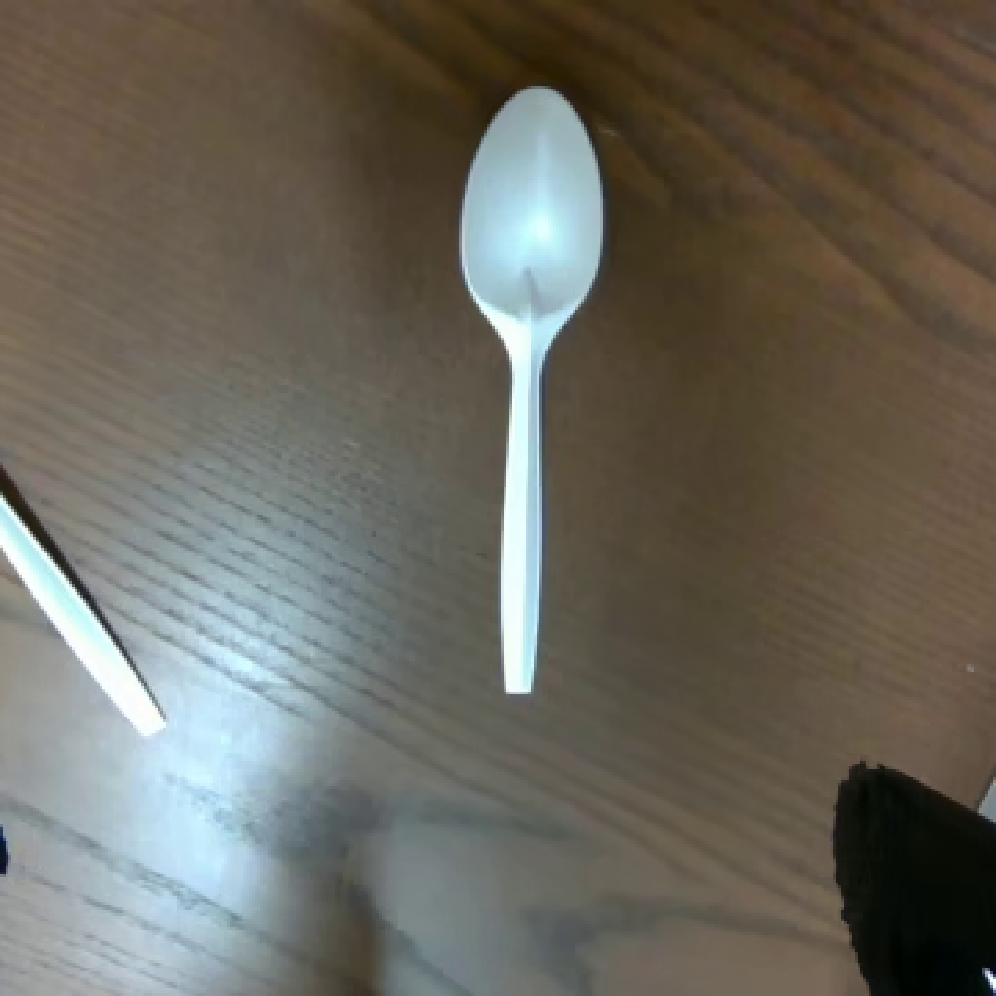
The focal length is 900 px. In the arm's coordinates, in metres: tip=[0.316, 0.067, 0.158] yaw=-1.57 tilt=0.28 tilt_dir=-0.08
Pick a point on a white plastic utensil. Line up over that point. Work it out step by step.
White plastic utensil: at (529, 217)
Going straight down, the gripper lands at: (388, 513)
Offset right in the image ≈ 0.037 m
Offset up in the image ≈ 0.082 m
Image right, in the arm's axes = (cos(yaw), sin(yaw)) = (cos(-1.57), sin(-1.57)) = (0.001, -1.000)
Image up, in the arm's axes = (-sin(yaw), cos(yaw)) = (1.000, 0.001)
Move = offset right × image right + offset up × image up = 0.037 × (0.001, -1.000) + 0.082 × (1.000, 0.001) = (0.082, -0.037) m
Target = tip + move = (0.316, 0.067) + (0.082, -0.037) = (0.398, 0.030) m
Length of the move = √(0.082² + (-0.037)²) = 0.090 m
Lined up before the move (within 0.02 m)? 0.090 ≥ 0.02, so no
